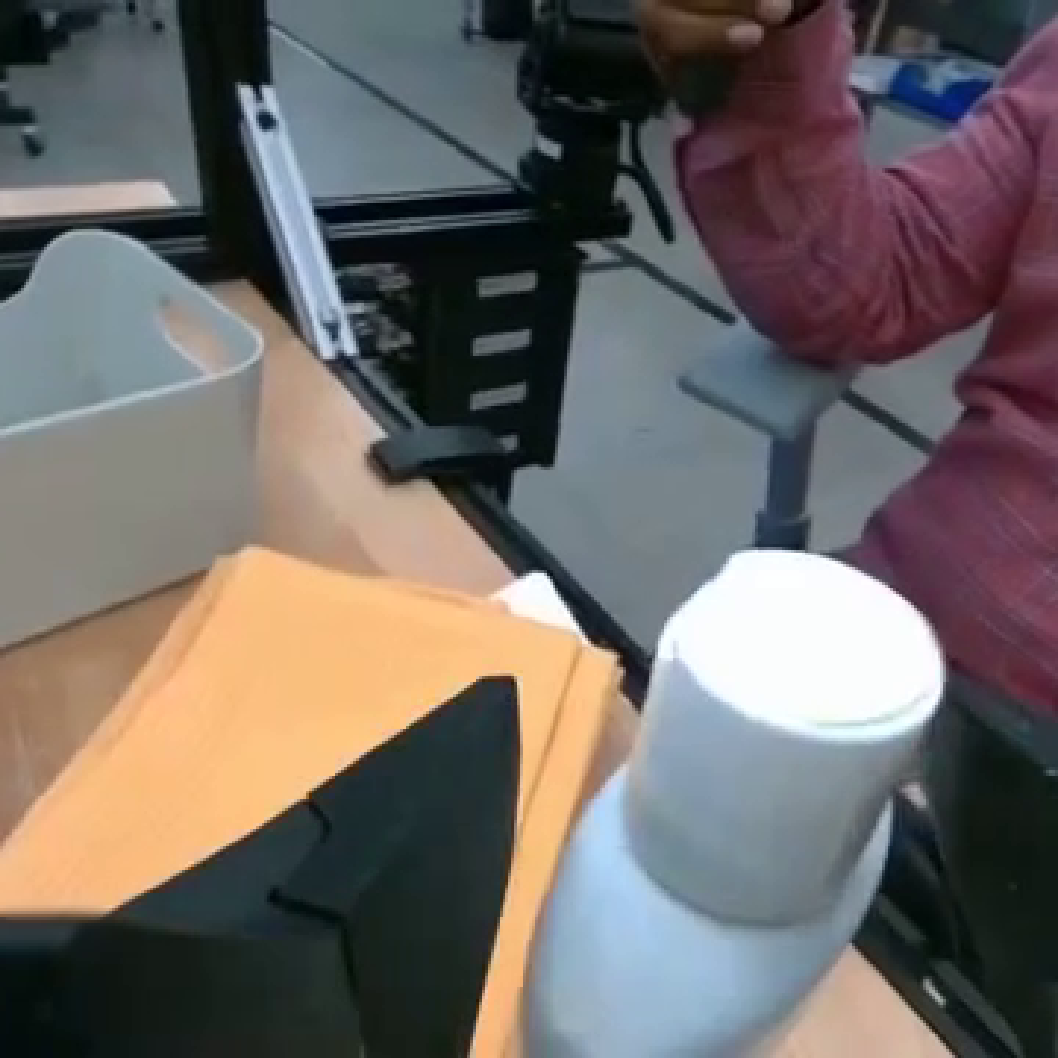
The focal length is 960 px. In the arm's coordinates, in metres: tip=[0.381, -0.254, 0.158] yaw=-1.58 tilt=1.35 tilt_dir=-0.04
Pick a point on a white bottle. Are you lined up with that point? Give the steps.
White bottle: at (742, 800)
Going straight down, the gripper lands: below the image
Error right in the image ≈ -0.002 m
Error up in the image ≈ -0.025 m, ignoring height (the point only appears above the landing spot because of the viewpoint)
Image right, in the arm's axes = (cos(yaw), sin(yaw)) = (cos(-1.58), sin(-1.58)) = (-0.009, -1.000)
Image up, in the arm's axes = (-sin(yaw), cos(yaw)) = (1.000, -0.009)
Move = error right * image right + error up * image up = -0.002 * (-0.009, -1.000) + (-0.025) * (1.000, -0.009) = (-0.025, 0.002) m
New position = tip + move = (0.381, -0.254) + (-0.025, 0.002) = (0.356, -0.252) m
Length of the move = sqrt((-0.025)^2 + 0.002^2) = 0.025 m
Lined up (within 0.02 m)? 0.025 >= 0.02, so no
